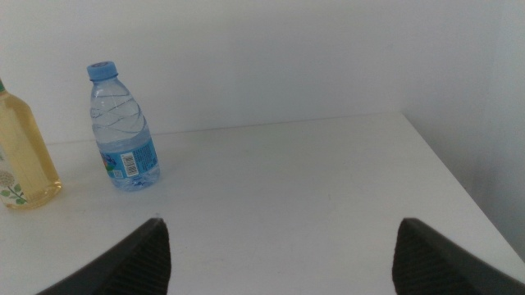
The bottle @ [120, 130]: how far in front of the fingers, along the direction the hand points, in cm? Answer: 33.8cm
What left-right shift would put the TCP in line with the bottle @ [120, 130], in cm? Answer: left 18.3cm
